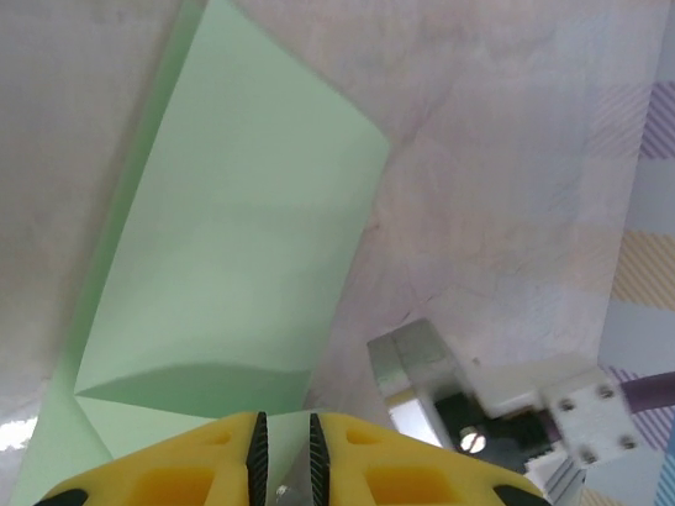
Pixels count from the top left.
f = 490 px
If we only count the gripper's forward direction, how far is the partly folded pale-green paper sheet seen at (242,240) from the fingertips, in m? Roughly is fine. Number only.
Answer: 0.07
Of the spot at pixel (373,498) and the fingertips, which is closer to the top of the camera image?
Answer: the fingertips
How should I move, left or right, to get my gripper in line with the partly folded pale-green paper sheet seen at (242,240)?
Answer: left
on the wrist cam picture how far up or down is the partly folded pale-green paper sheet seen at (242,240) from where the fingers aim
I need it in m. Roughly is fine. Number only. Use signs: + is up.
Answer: 0.01
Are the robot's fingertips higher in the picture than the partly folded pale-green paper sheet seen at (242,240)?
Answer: no
